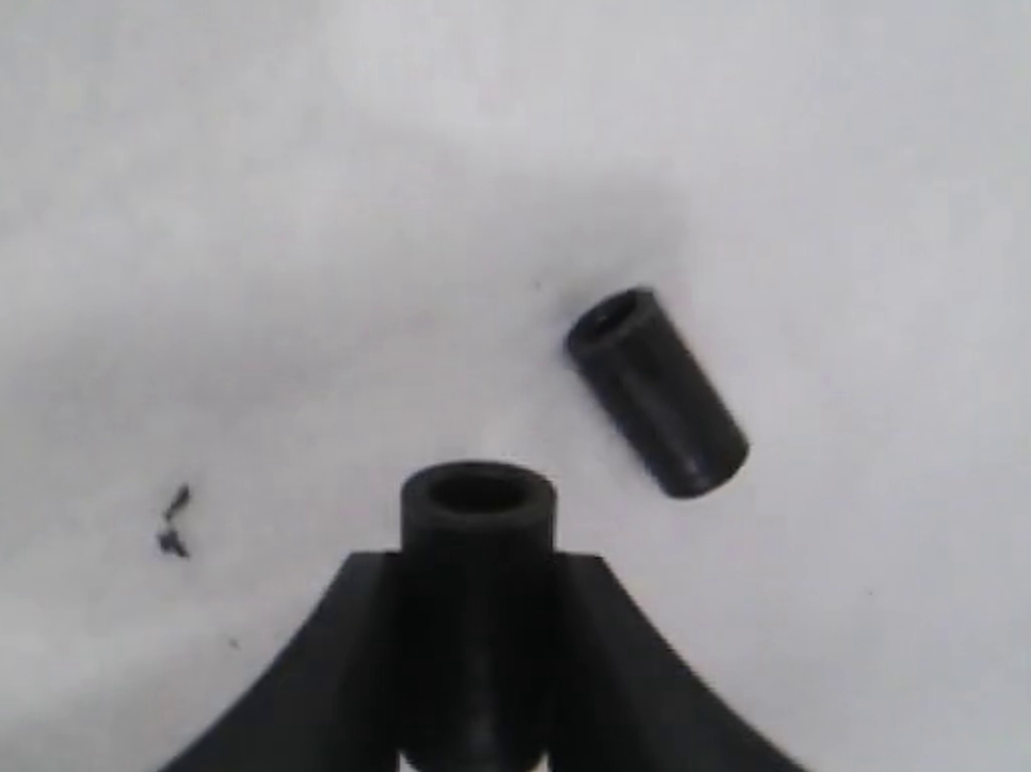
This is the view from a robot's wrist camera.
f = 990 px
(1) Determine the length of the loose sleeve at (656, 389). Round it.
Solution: About 4 centimeters, I think.
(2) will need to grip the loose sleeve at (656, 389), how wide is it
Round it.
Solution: Something like 2 centimeters.
